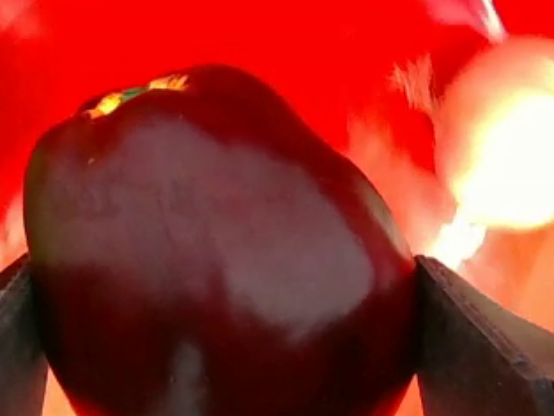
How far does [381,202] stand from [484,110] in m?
0.043

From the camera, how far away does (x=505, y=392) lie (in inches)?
3.81

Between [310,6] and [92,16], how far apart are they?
0.180 feet

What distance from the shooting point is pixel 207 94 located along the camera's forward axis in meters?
0.120

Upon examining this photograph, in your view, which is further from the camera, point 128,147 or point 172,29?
point 172,29

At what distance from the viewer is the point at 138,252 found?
11.2cm

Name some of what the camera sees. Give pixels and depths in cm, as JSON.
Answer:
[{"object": "dark purple fruit", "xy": [213, 269], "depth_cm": 11.0}]

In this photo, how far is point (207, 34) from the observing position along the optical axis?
17.4 cm

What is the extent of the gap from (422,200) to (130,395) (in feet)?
0.372

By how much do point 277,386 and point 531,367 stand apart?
4.0 cm

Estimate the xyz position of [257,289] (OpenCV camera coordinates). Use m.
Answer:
(-0.003, 0.013, 0.111)

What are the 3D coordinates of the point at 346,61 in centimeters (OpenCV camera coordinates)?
(1.8, -3.9, 18.3)

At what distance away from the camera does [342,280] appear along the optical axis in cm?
11.6

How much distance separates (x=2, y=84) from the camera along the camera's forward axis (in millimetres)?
168

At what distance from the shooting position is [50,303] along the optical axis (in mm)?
121

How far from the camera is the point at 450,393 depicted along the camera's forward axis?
0.122 metres

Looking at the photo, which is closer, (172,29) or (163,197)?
(163,197)
